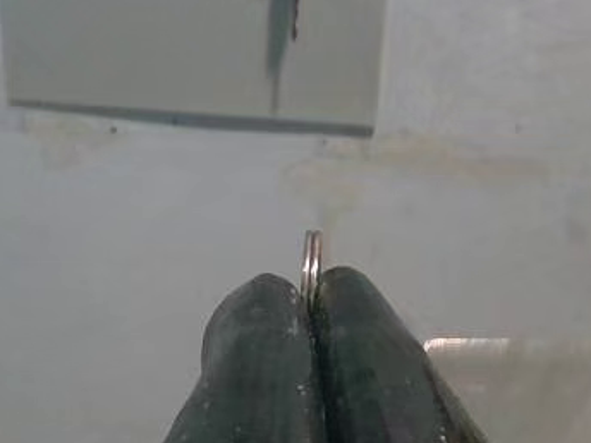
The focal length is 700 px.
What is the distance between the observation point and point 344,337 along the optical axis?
76 millimetres

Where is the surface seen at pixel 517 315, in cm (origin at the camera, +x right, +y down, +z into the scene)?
(15.8, 6.7, 50.8)

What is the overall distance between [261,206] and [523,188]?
180 millimetres

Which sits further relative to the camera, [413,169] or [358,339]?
[413,169]

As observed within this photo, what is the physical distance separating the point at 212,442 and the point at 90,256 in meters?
0.525

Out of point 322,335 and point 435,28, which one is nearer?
point 322,335

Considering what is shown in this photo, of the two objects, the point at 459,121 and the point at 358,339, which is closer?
the point at 358,339

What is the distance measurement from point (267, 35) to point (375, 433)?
16.99 inches

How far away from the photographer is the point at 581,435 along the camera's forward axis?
1.746ft

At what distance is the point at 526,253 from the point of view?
49.3 cm

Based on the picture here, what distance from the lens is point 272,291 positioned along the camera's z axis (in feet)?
0.283

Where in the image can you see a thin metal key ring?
(310, 256)

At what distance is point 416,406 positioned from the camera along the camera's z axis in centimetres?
6.6

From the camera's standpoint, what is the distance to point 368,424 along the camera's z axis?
64 millimetres

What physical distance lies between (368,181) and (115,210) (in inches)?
7.80

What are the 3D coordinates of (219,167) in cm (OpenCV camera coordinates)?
(-5.7, -3.9, 50.9)

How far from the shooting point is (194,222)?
52.9 cm

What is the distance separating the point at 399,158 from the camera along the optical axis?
485 mm
